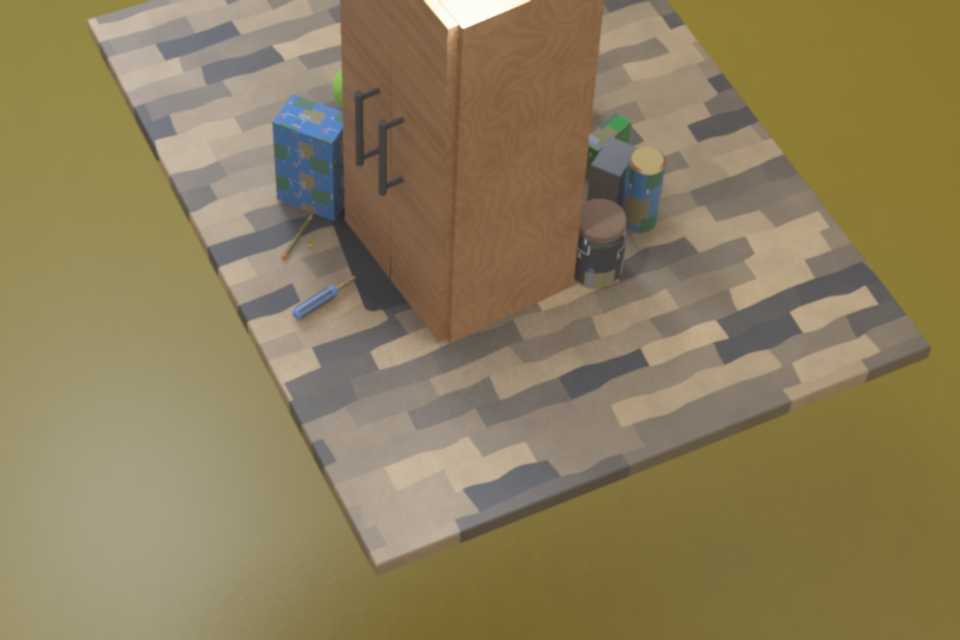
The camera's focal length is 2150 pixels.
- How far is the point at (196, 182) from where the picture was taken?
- 3.14 metres
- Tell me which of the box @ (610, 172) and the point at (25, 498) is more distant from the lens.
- The point at (25, 498)
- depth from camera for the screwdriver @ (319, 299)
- 2.99 metres
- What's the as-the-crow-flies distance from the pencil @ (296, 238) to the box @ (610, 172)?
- 0.46 metres
